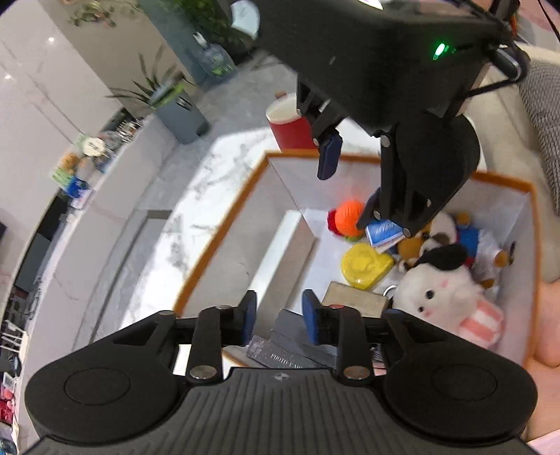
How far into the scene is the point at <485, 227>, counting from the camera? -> 18.1 centimetres.
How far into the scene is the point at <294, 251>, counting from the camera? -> 27.6 centimetres.
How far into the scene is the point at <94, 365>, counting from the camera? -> 5.2 centimetres.
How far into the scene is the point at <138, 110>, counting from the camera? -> 146.9 centimetres.
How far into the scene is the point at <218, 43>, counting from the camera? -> 183.8 centimetres.
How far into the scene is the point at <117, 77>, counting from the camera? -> 130.7 centimetres.
